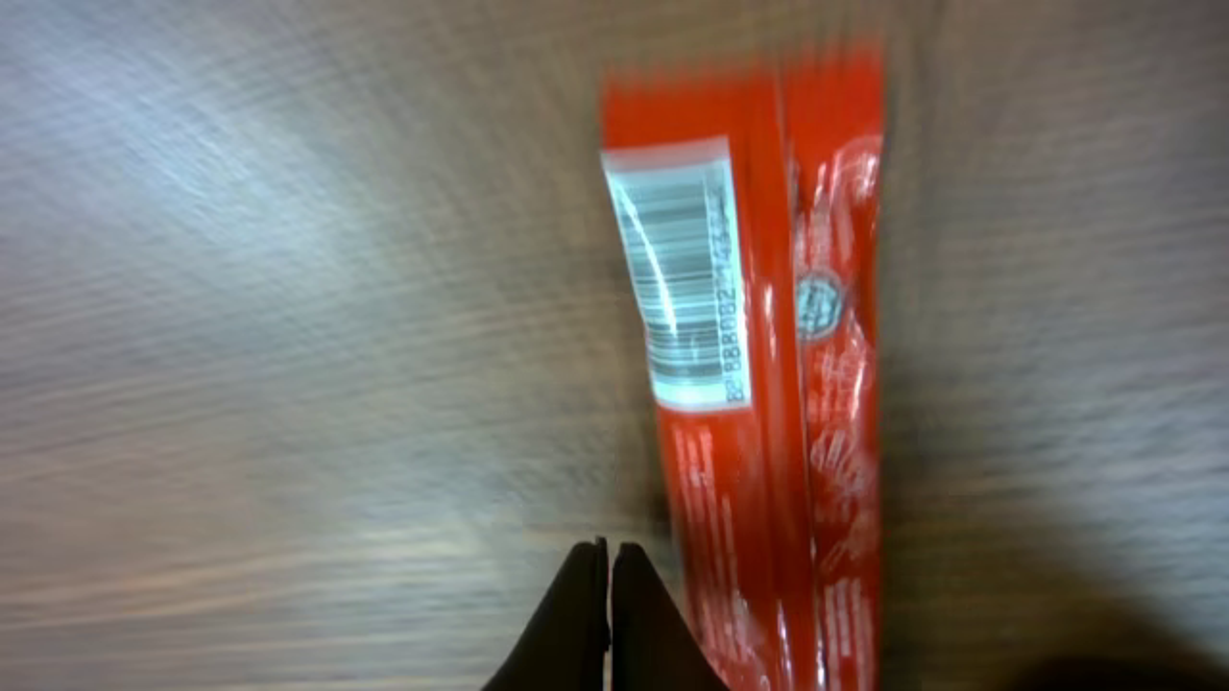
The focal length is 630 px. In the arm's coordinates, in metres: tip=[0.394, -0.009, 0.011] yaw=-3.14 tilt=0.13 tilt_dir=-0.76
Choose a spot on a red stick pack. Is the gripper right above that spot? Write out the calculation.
Red stick pack: at (701, 154)
Going straight down, the gripper lands at: (616, 511)
Offset right in the image ≈ 0.011 m
Offset up in the image ≈ 0.061 m
Image right, in the arm's axes = (cos(yaw), sin(yaw)) = (cos(-3.14), sin(-3.14)) = (-1.000, -0.002)
Image up, in the arm's axes = (-sin(yaw), cos(yaw)) = (0.002, -1.000)
Move = offset right * image right + offset up * image up = 0.011 * (-1.000, -0.002) + 0.061 * (0.002, -1.000) = (-0.011, -0.061) m
New position = tip + move = (0.394, -0.009) + (-0.011, -0.061) = (0.383, -0.070) m
Distance to move = sqrt((-0.011)^2 + (-0.061)^2) = 0.062 m
Lined up (within 0.02 m)? 0.062 >= 0.02, so no
